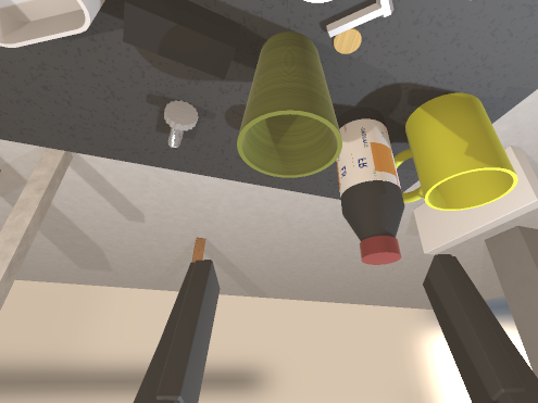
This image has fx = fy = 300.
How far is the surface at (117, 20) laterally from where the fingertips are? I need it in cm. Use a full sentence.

Relative to the jaws, the side-to-side position of the surface at (117, 20) is 13 cm to the left.

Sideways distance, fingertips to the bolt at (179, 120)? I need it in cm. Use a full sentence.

The left-right offset of the bolt at (179, 120) with respect to the end effector is 11 cm to the left.

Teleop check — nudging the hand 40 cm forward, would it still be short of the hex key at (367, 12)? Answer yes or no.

No.

